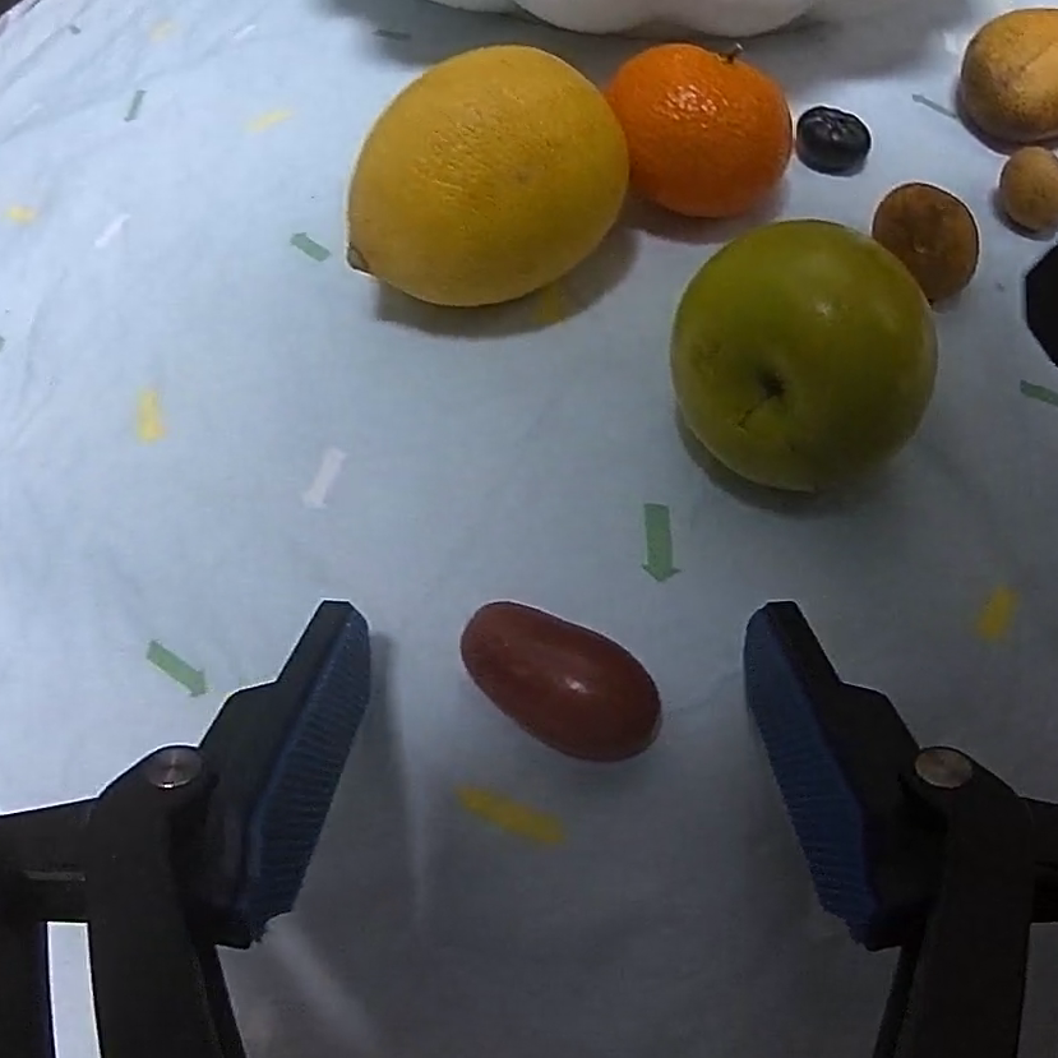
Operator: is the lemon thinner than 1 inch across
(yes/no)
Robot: no
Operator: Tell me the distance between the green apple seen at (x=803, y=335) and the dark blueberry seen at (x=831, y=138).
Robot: 4.1 inches
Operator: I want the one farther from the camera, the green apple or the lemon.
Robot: the lemon
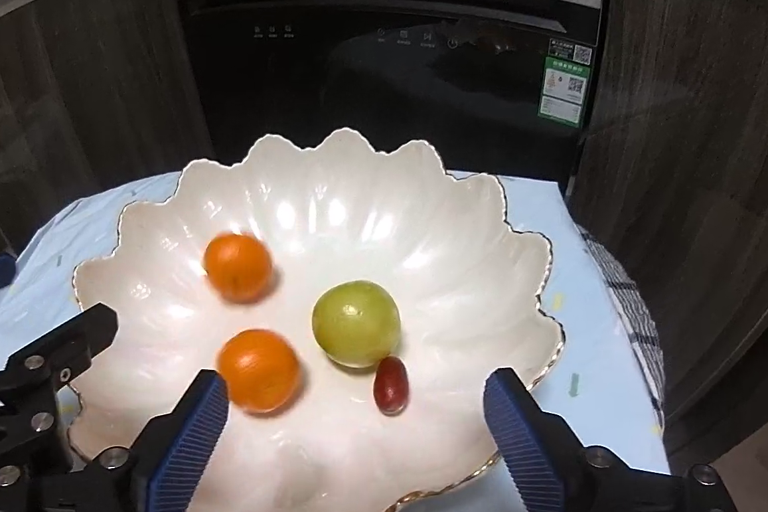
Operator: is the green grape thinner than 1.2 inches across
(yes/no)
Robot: no
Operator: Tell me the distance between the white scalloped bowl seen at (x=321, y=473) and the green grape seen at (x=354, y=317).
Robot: 3.3 inches
